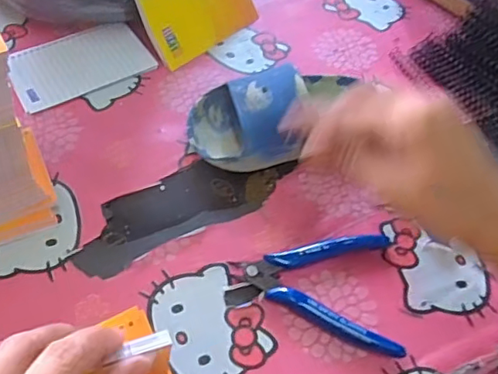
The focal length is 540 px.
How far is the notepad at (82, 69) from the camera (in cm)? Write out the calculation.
Opposite edges: (13, 88), (140, 40)
True size across the line of sight ≈ 13.2 cm
Apparent size = √((140 − 13)² + (88 − 40)²) = 136 px
Depth = focal length × true size ÷ apparent size = 540 × 13.2 ÷ 136 = 52.4 cm
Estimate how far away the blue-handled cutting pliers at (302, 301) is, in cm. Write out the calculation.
Opposite edges: (231, 285), (405, 356)
True size across the line of sight ≈ 13.4 cm
Apparent size = √((405 − 231)² + (356 − 285)²) = 188 px
Depth = focal length × true size ÷ apparent size = 540 × 13.4 ÷ 188 = 38.5 cm
